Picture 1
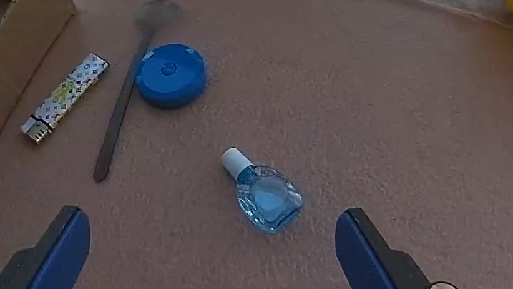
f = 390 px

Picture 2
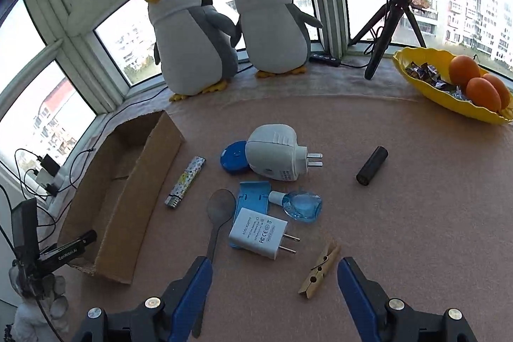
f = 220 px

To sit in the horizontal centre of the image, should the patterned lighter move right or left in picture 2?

Right.

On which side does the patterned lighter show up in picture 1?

Left.

